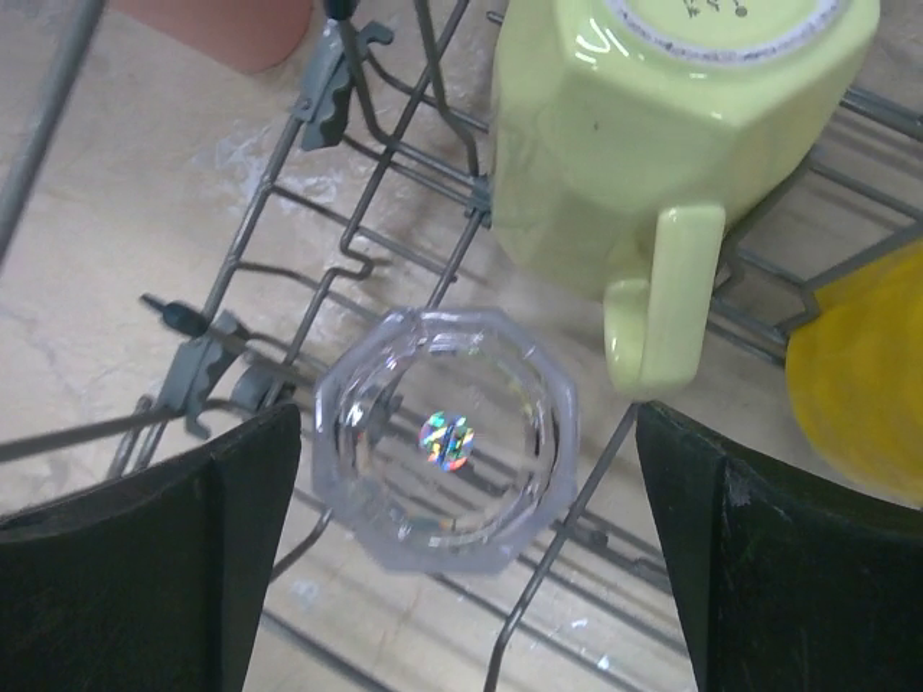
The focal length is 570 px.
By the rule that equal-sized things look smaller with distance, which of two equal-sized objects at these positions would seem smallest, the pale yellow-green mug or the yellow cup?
the yellow cup
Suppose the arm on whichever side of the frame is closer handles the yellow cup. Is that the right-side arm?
yes
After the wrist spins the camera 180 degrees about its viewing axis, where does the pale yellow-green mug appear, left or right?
left
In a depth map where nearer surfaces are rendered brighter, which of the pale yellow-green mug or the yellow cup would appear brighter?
the pale yellow-green mug
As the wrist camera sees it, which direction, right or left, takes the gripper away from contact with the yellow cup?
left
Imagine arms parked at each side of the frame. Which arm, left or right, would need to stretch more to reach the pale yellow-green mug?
left
